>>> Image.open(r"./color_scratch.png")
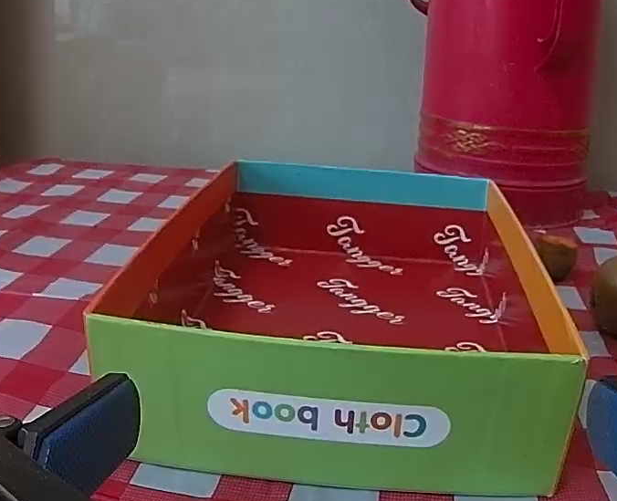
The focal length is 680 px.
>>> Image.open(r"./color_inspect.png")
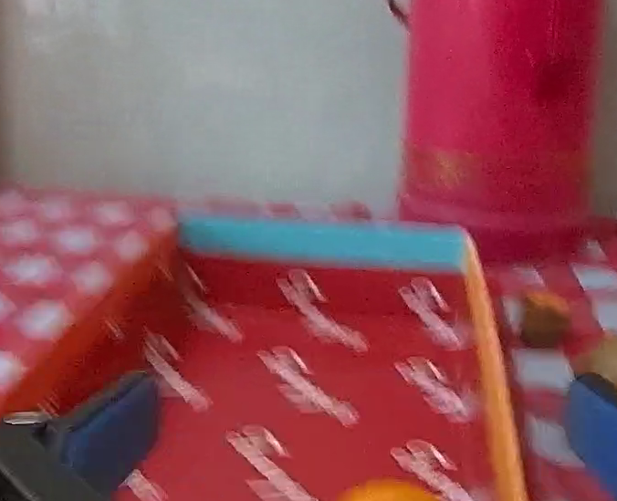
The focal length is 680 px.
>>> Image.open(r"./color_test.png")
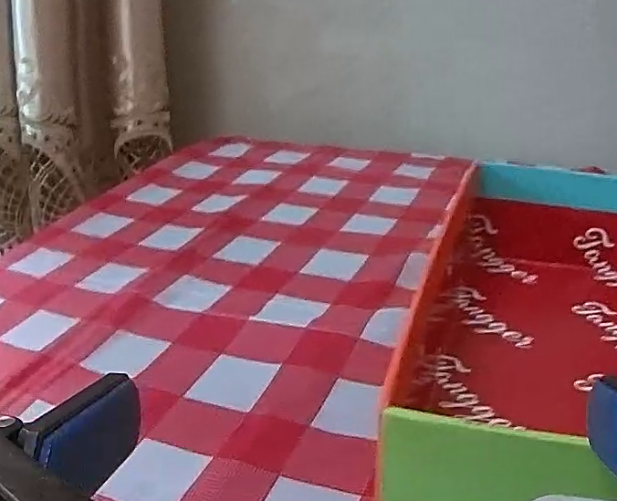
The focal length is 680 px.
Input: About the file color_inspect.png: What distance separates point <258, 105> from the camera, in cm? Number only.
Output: 61.4
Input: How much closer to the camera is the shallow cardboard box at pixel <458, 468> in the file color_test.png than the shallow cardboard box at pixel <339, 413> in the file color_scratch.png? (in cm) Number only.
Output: 4.2
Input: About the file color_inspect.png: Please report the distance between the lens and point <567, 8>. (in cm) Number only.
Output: 37.0
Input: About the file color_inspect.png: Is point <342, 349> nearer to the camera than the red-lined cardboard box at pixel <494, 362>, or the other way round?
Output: red-lined cardboard box at pixel <494, 362>
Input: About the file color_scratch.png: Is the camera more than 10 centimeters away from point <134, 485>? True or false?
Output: True.
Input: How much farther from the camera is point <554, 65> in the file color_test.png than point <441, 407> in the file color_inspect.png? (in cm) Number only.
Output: 25.9
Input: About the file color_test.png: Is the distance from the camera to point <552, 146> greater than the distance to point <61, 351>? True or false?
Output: True.
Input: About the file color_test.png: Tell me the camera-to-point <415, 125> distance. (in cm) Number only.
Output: 63.8
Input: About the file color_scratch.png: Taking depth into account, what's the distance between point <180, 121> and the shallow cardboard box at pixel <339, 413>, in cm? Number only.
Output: 53.3
